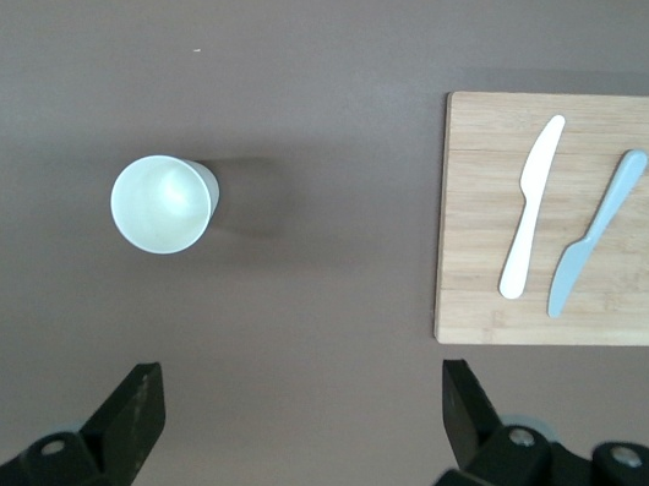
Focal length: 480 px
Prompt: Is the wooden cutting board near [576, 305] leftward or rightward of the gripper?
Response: Measured against the claw, the wooden cutting board near [576, 305] lies right.

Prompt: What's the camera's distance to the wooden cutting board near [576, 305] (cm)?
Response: From where the picture was taken, the wooden cutting board near [576, 305] is about 45.2 cm away.

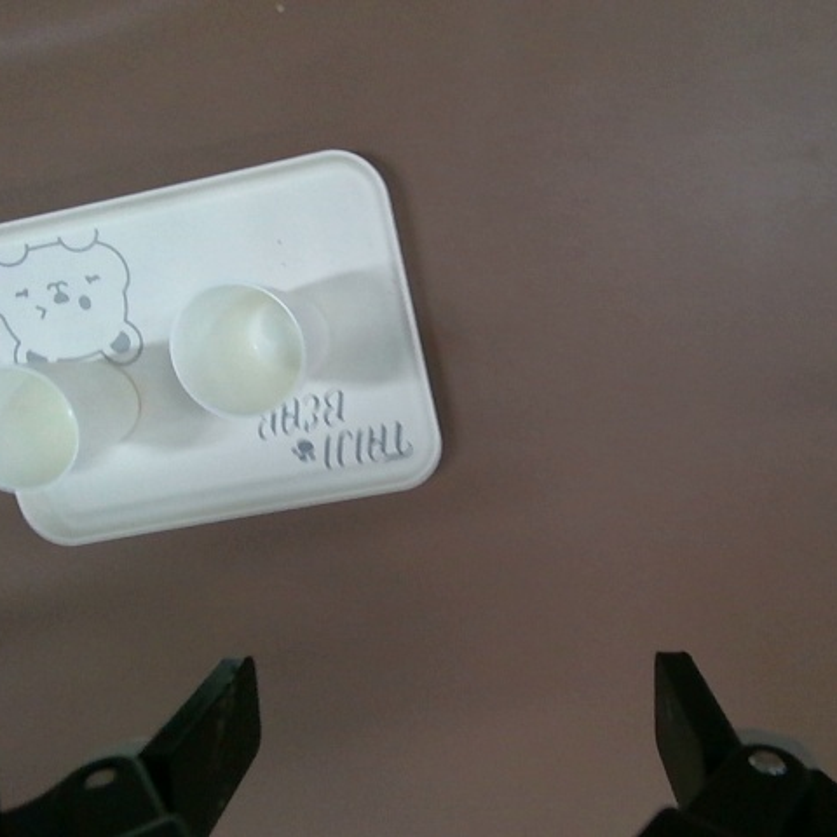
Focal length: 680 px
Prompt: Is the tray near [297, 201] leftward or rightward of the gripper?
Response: Measured against the claw, the tray near [297, 201] lies left.

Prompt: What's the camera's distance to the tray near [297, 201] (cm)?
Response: From where the picture was taken, the tray near [297, 201] is about 43.0 cm away.

